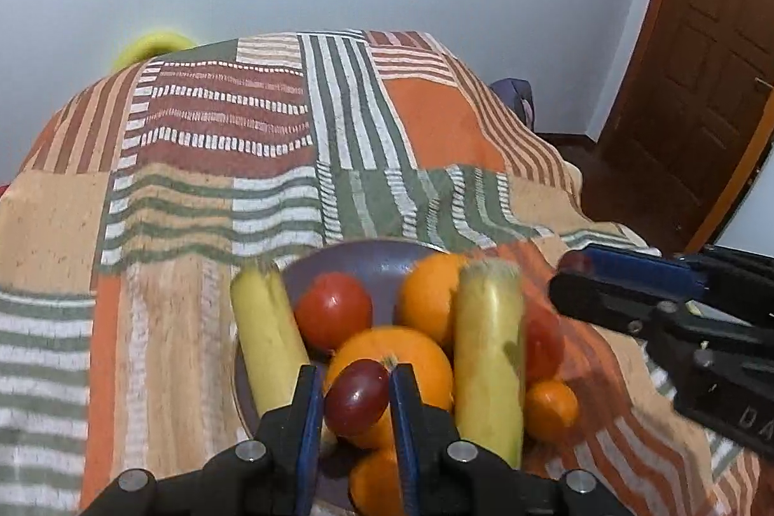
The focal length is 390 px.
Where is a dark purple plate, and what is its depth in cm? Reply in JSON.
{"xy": [381, 264], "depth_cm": 27.0}
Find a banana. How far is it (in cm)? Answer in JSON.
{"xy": [490, 299], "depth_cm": 18.2}
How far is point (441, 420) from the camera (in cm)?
9.3
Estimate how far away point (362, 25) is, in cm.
107.9
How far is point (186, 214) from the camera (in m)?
0.283
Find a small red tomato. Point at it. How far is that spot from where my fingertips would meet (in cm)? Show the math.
Where the fingertips would meet: at (358, 379), depth ≈ 13.1 cm
Small red tomato: at (356, 402), depth ≈ 11.9 cm
Ahead = object depth - fingertip depth = 11.9 - 13.1 = -1.2 cm
Right of the fingertips ≈ -0.1 cm
Down from the fingertips ≈ 0.4 cm
Straight-line distance = √(ahead² + right² + down²) = √((-1.2)² + (-0.1)² + 0.4²) = 1.3 cm
